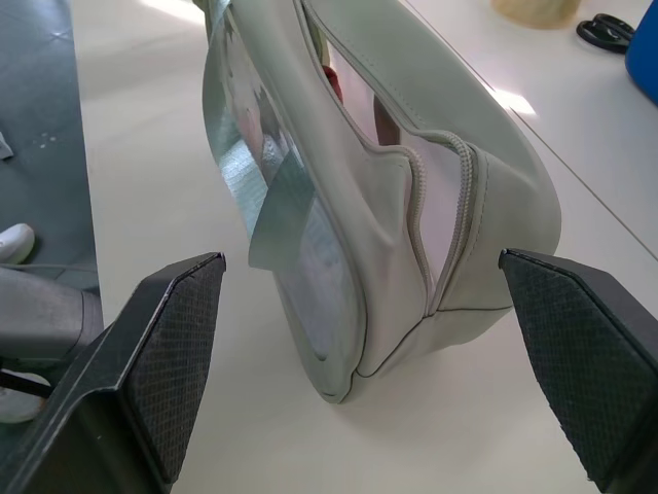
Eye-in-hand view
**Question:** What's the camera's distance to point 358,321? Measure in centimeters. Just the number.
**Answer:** 14.1

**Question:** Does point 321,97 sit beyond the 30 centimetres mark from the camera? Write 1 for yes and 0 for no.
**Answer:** 0

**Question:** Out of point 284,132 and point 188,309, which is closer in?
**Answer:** point 188,309

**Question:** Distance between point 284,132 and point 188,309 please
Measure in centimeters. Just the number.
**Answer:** 9.4

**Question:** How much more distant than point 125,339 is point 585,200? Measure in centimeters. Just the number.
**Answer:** 27.7

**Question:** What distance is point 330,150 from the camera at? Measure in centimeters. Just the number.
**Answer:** 13.8

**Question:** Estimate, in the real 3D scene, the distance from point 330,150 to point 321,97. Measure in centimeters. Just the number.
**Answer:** 2.7

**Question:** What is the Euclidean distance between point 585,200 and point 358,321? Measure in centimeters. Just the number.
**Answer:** 29.4

